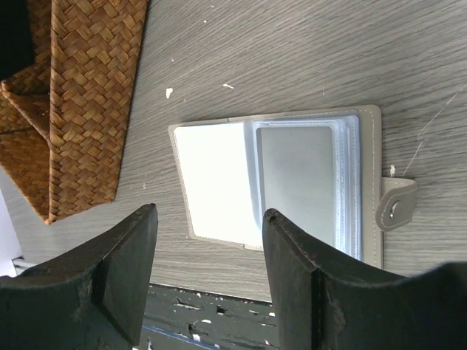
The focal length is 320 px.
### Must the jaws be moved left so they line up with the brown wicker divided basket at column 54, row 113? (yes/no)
yes

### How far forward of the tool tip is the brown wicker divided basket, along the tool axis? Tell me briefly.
Estimated 0.12 metres.

